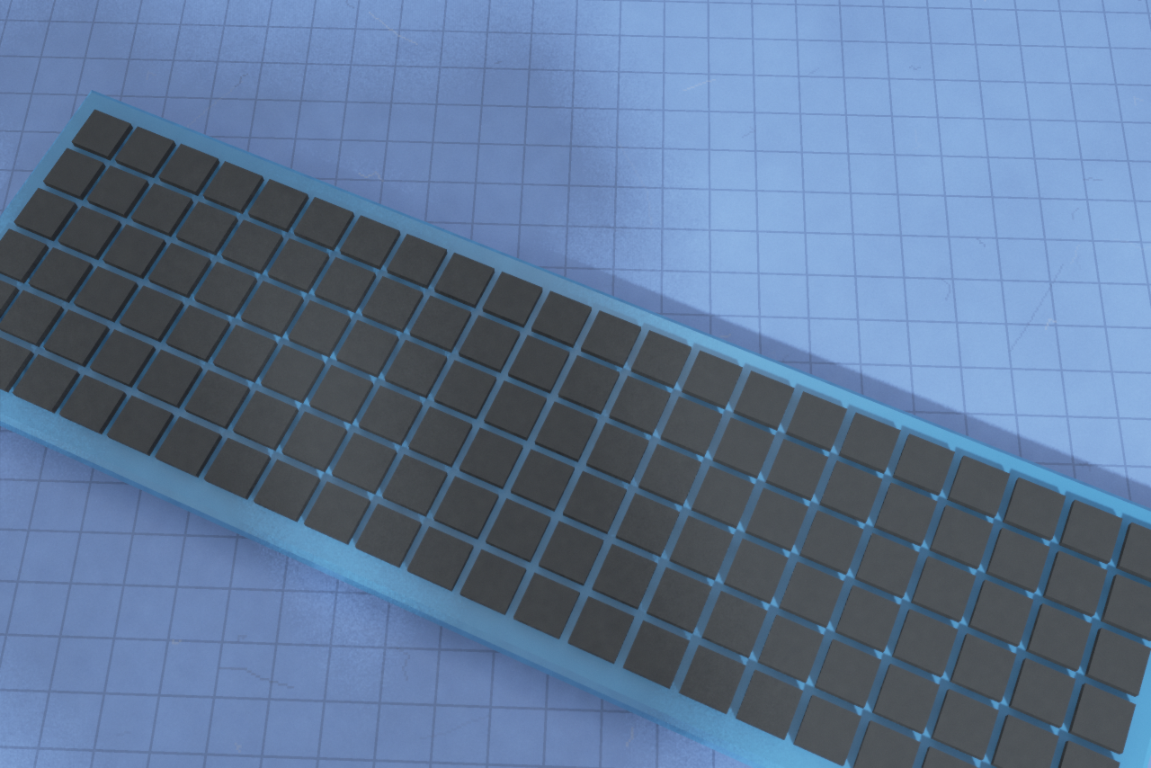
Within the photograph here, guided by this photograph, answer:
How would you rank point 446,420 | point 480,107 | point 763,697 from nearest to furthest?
point 763,697 < point 446,420 < point 480,107

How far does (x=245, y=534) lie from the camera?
42.9 cm

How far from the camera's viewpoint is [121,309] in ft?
1.493

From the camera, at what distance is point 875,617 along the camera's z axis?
0.407 metres

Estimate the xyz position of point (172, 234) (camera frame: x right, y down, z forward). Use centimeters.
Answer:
(-14.7, -5.5, 46.8)

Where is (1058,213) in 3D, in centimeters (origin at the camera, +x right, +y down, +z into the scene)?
(18.3, -6.4, 48.6)

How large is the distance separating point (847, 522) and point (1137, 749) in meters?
0.110

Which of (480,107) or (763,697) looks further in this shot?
(480,107)

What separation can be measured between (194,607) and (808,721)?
20.3 centimetres

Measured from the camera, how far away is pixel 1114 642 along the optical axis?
40.4 centimetres

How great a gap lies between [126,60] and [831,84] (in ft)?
0.927

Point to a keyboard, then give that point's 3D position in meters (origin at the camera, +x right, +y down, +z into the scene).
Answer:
(565, 468), at (-0.003, 0.028, 0.428)

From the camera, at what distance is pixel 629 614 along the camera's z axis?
0.408m

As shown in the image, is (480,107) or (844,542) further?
(480,107)

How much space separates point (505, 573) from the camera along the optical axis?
0.414m

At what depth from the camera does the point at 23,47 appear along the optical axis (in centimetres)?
51.9

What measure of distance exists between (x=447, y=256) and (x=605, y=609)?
141 millimetres

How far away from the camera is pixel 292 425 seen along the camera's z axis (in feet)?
1.436
